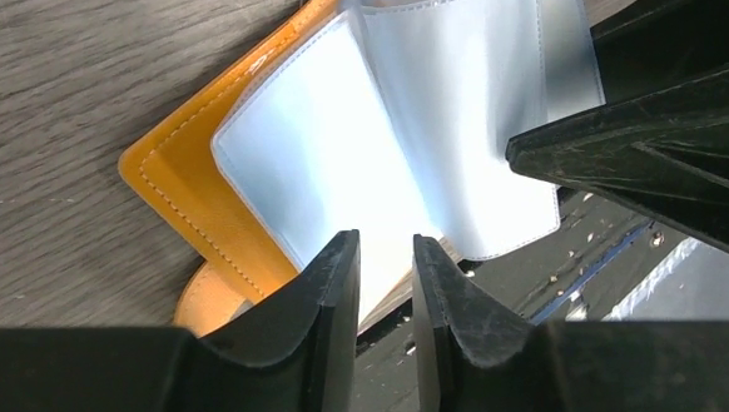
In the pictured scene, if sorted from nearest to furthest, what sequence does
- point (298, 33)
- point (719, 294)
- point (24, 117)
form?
point (24, 117), point (298, 33), point (719, 294)

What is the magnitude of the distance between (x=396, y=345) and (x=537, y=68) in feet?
0.42

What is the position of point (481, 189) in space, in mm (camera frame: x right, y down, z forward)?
(38, -5, 173)

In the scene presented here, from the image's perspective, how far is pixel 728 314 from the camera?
503mm

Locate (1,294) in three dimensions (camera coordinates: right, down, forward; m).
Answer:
(-0.086, 0.021, 0.134)

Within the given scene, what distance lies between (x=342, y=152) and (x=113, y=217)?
0.07m

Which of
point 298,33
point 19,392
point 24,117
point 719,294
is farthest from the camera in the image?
point 719,294

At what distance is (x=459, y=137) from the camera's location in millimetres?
160

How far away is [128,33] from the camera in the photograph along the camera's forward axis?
12.8 cm

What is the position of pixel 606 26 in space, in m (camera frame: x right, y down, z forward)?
(0.074, -0.054, 0.157)

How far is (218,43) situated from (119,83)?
26mm

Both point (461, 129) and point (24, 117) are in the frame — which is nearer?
point (24, 117)

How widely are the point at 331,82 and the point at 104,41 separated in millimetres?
58

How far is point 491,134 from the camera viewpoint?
162 mm

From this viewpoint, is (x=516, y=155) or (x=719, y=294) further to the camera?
(x=719, y=294)

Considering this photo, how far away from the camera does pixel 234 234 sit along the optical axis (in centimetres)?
15.9

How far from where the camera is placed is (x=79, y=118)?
0.424ft

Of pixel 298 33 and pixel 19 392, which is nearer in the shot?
pixel 19 392

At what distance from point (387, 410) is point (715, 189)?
0.16 metres

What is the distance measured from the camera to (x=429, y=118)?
15.8cm

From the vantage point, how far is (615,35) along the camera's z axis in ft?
0.51

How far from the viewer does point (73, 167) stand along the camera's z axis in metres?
0.13

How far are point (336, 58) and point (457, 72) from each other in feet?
0.11
